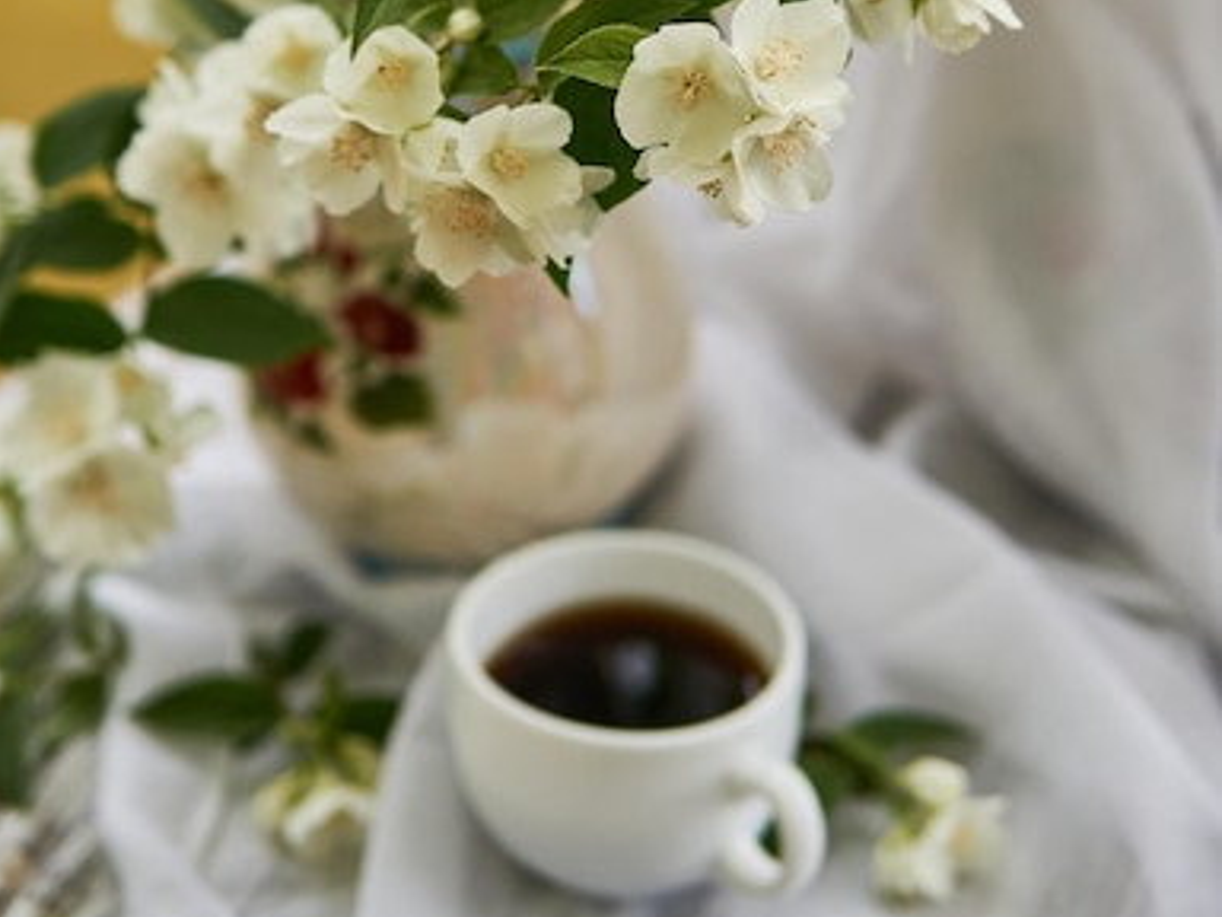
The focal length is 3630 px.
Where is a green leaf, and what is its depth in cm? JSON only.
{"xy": [230, 323], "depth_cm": 86.9}
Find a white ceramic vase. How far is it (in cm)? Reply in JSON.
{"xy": [504, 412], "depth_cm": 93.0}
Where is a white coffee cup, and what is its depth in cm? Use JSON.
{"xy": [634, 772], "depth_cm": 83.6}
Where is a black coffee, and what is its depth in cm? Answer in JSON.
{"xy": [628, 663], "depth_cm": 88.8}
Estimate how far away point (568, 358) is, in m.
0.934
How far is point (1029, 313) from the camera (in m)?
1.022
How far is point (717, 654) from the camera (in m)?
0.888
